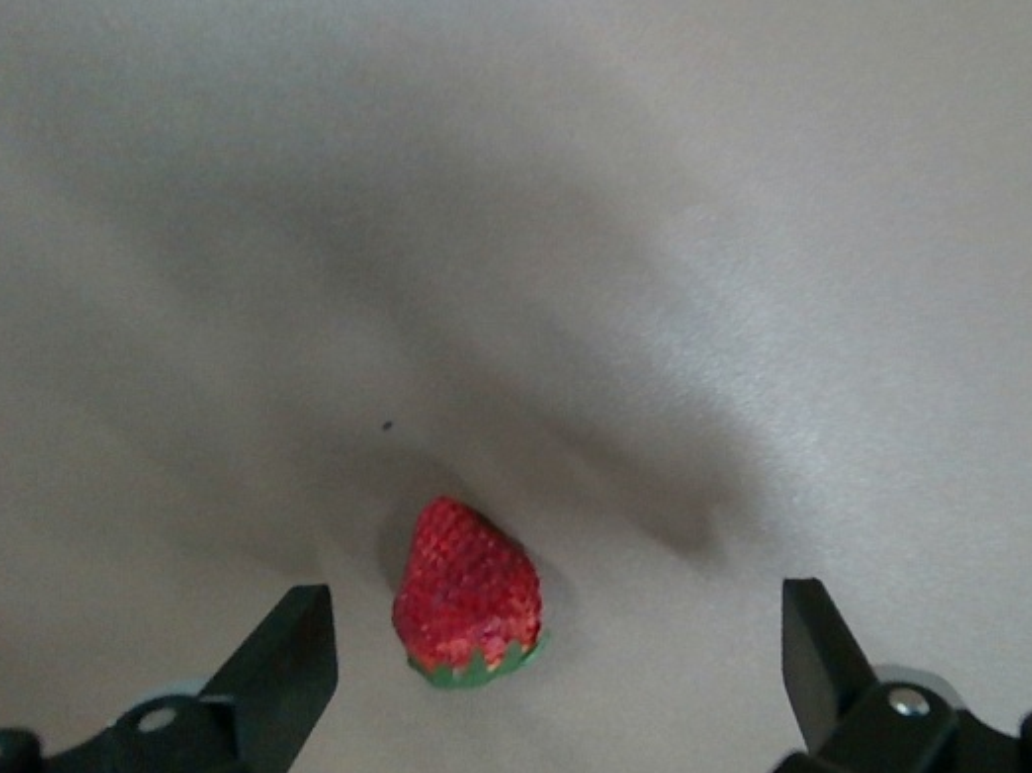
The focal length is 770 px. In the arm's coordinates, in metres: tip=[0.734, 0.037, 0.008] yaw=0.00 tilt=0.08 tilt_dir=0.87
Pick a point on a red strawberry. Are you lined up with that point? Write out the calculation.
Red strawberry: at (469, 600)
Where the gripper would land: (561, 592)
Offset right in the image ≈ -0.018 m
Offset up in the image ≈ 0.008 m
Image right, in the arm's axes = (cos(yaw), sin(yaw)) = (cos(0.00), sin(0.00)) = (1.000, 0.000)
Image up, in the arm's axes = (-sin(yaw), cos(yaw)) = (0.000, 1.000)
Move = offset right × image right + offset up × image up = -0.018 × (1.000, 0.000) + 0.008 × (0.000, 1.000) = (-0.018, 0.008) m
Target = tip + move = (0.734, 0.037) + (-0.018, 0.008) = (0.716, 0.045) m
Length of the move = √((-0.018)² + 0.008²) = 0.01970 m
Lined up (within 0.02 m)? 0.01970 < 0.02, so yes
